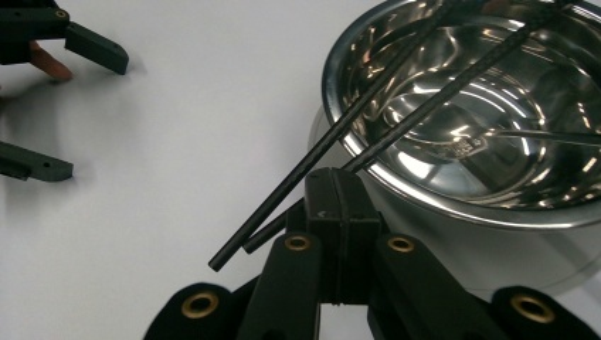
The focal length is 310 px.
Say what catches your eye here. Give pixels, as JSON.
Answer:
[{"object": "steel bowl", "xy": [496, 206]}]

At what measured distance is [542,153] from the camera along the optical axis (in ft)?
0.477

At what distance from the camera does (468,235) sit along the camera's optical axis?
14.4cm

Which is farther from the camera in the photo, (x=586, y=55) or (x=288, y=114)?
(x=288, y=114)

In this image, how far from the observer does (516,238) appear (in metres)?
0.141

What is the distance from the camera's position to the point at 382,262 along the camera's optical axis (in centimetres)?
6.6

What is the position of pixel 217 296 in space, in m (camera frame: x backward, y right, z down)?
(-0.058, -0.015, 0.024)

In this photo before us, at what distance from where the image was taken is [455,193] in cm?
15.2

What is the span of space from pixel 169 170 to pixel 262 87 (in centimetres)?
8.5

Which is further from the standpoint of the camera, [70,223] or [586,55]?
[70,223]

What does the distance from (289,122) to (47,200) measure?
16.1 centimetres

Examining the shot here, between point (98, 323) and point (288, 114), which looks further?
point (288, 114)

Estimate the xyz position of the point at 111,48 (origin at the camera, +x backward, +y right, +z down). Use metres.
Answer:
(-0.227, -0.140, -0.090)

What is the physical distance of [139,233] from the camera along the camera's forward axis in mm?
173

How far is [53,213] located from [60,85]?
0.403ft

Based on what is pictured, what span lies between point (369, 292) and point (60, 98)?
0.919 feet

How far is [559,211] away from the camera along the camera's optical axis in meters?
0.098

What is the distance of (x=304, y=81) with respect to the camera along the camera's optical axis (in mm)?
215
